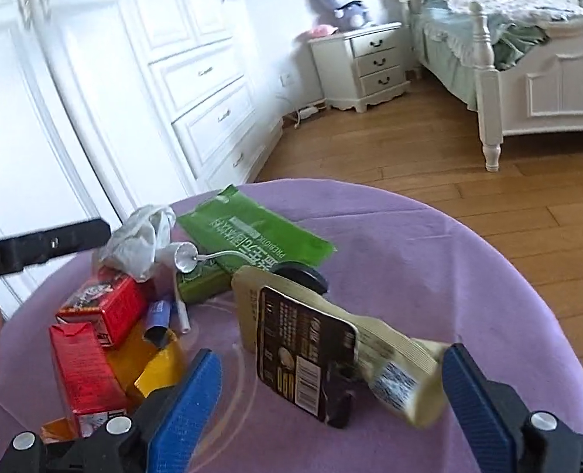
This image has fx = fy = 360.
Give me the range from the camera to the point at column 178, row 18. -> About 51.7 inches.
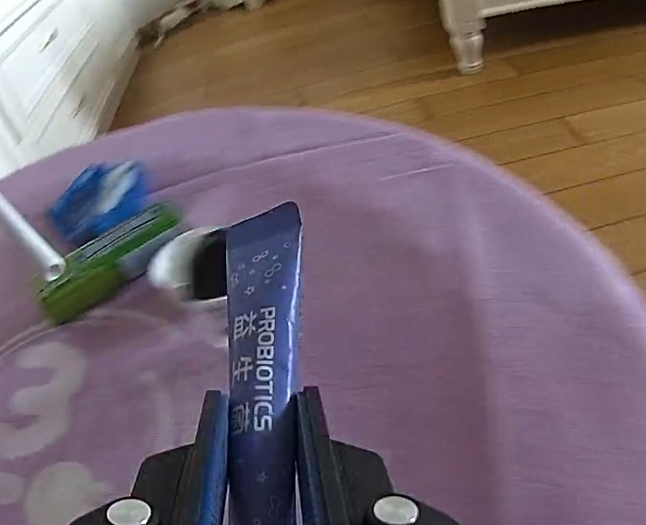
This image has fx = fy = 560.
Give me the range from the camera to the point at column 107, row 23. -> About 77.7 inches.
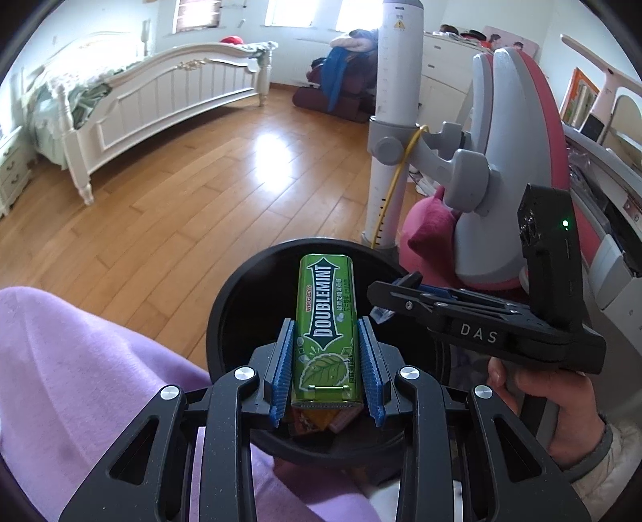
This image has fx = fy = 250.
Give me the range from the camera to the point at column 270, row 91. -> About 99.6 inches.
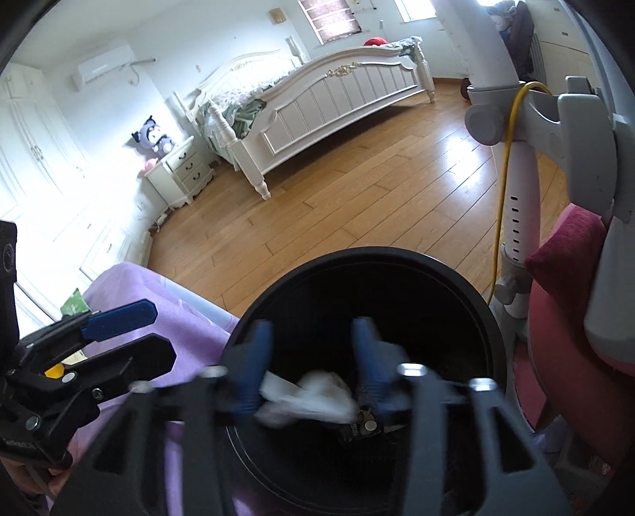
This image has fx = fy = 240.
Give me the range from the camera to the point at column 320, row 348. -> About 13.6 inches.
